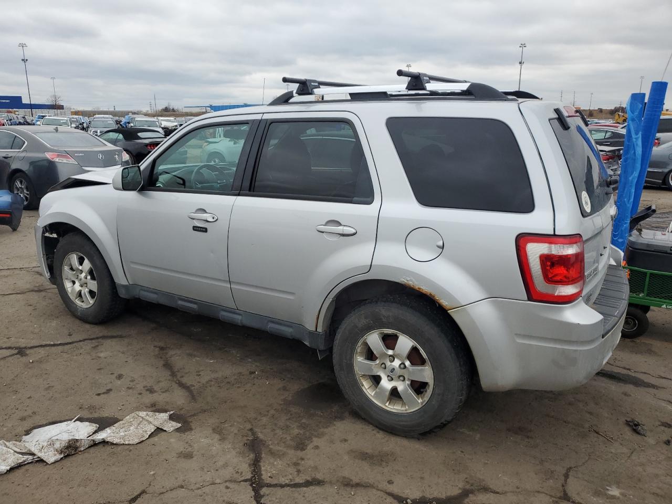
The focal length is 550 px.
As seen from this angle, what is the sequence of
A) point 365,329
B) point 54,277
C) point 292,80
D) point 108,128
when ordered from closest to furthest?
point 365,329 → point 292,80 → point 54,277 → point 108,128

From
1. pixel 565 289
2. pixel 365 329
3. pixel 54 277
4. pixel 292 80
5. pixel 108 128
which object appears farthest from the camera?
pixel 108 128

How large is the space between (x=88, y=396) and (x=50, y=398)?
24 cm

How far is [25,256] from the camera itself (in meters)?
7.32

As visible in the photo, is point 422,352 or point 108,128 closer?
point 422,352

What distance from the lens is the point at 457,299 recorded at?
9.38ft

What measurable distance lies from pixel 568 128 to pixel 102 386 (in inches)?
136

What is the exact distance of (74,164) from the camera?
10273 millimetres

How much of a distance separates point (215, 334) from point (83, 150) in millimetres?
7363

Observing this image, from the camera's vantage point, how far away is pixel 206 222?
384 centimetres

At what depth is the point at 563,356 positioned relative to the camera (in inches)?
109

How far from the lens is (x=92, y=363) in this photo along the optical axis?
166 inches

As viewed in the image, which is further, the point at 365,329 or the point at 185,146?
the point at 185,146

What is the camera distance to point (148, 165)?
4.26 metres

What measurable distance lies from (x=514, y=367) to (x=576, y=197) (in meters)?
0.93

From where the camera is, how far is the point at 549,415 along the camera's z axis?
11.9ft

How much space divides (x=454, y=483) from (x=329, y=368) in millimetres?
1532

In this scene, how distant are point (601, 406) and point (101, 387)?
3437mm

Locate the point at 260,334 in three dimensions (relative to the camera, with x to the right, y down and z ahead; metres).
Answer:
(-0.66, 0.73, 4.84)

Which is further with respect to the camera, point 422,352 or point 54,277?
point 54,277

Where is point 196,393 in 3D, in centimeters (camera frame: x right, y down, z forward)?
(-96, 98, 380)

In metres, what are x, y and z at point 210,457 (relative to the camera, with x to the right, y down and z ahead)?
(-0.70, 1.15, 3.09)

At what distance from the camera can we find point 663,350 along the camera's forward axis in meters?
4.75
